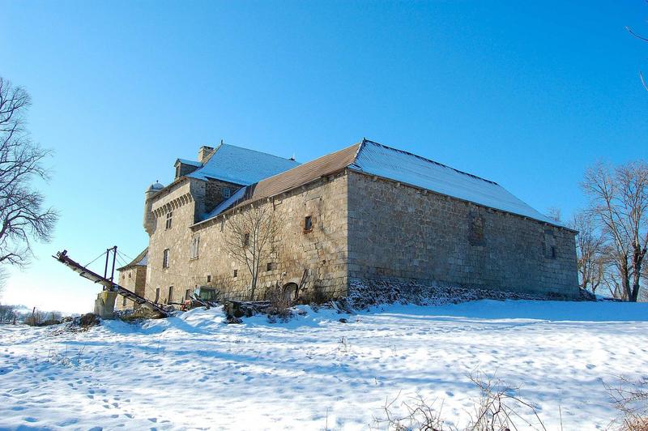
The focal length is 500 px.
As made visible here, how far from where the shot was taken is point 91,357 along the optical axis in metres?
10.8

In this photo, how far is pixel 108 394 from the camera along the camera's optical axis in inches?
305

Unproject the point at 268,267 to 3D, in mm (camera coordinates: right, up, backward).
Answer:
(-2471, -2327, -22078)

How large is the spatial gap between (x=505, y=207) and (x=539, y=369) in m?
17.8

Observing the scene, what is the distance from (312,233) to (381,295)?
380 centimetres

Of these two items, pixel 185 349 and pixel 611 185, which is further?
pixel 611 185

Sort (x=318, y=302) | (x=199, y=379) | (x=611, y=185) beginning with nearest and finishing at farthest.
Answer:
(x=199, y=379) → (x=318, y=302) → (x=611, y=185)

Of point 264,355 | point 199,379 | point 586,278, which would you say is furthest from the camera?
point 586,278

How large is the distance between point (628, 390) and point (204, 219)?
24393 millimetres

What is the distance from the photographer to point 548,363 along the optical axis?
28.6 feet

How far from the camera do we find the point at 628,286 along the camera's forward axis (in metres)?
30.7

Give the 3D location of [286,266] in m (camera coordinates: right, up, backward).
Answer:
(-1.60, -2.15, -21.06)

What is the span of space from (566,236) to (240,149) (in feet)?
71.5

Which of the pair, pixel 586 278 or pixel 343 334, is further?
pixel 586 278

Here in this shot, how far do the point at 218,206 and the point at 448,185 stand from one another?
1387 centimetres

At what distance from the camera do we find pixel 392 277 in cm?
1914

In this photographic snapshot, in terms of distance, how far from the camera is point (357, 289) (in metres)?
17.8

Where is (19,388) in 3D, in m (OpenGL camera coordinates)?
(-4.95, -2.80, -8.04)

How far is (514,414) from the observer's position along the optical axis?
20.5ft

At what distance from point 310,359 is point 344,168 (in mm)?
10168

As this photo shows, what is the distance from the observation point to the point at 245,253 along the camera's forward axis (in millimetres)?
21891

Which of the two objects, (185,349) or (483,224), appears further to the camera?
(483,224)

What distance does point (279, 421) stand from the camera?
6.25 m
